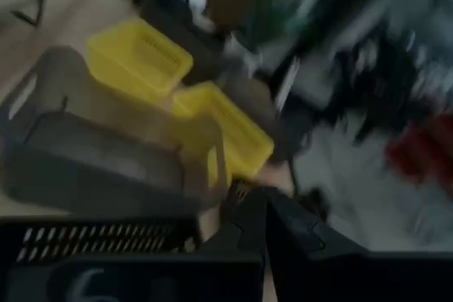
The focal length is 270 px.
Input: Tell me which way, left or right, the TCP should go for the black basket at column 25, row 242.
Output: Left.
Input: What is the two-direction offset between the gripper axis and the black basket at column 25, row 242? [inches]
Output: 6.5 inches to the left / 2.8 inches down.
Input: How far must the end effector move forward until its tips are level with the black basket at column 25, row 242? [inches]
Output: ~2.5 inches.
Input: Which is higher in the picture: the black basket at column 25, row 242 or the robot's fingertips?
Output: The robot's fingertips.
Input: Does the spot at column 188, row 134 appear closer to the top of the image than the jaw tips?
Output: Yes.
